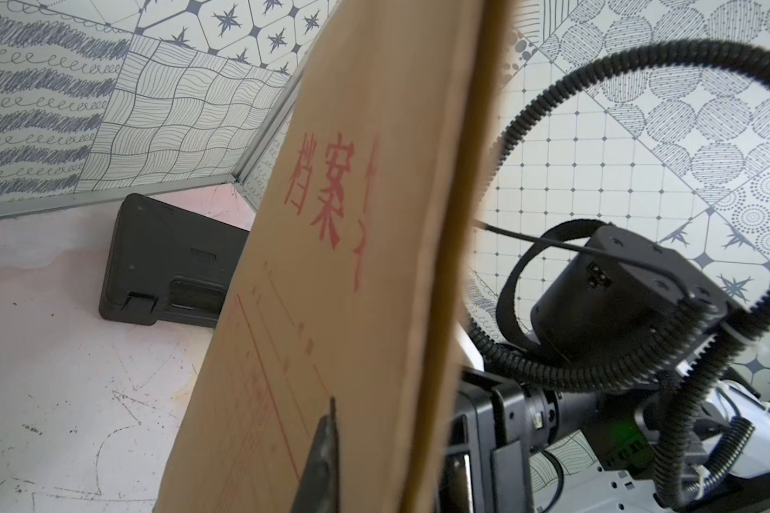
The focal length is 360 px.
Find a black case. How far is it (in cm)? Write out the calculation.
Location: (176, 251)
Endpoints: (148, 324), (187, 210)
Apparent size = sqrt((187 - 148)^2 + (324 - 210)^2) = 120 px
Actual size: about 18.5 cm
Distance = focal length * actual size / apparent size = 360 * 18.5 / 120 = 55.5 cm
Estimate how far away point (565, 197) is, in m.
0.650
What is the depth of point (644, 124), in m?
0.581
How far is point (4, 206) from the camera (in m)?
0.501
